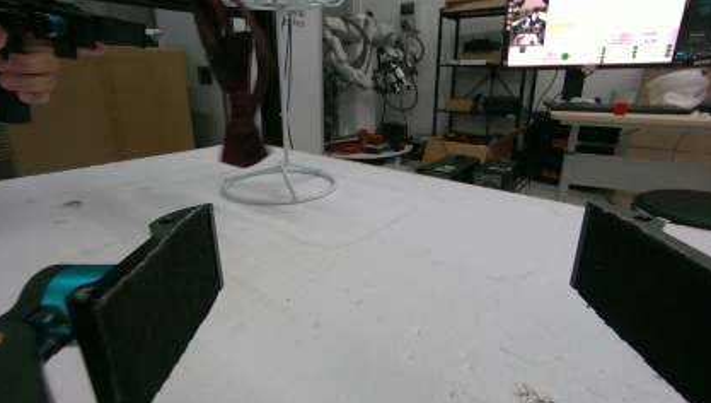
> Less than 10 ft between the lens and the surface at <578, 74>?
Yes
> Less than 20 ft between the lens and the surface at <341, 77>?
Yes
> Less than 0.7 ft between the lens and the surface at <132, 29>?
No
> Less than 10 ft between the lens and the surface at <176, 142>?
Yes
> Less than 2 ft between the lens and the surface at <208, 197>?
Yes
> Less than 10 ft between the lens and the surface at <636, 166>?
Yes
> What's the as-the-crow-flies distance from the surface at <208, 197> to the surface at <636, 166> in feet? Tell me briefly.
Just about 5.8 ft.
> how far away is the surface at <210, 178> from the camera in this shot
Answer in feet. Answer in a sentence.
It's roughly 1.6 ft from the lens.
